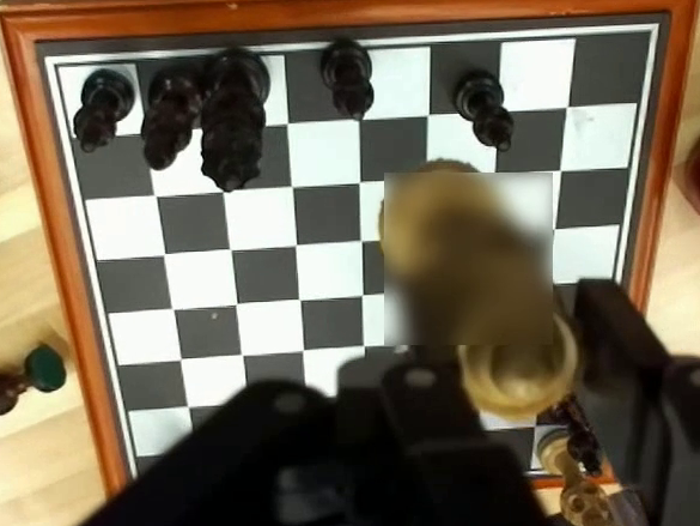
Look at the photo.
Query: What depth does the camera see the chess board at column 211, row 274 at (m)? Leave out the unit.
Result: 0.532
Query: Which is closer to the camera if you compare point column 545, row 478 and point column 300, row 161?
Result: point column 300, row 161
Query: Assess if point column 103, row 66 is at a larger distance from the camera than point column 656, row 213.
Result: no
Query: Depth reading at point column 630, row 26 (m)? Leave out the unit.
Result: 0.473
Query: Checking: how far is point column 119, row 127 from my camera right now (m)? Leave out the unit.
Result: 0.480
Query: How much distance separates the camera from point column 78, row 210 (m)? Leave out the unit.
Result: 0.504
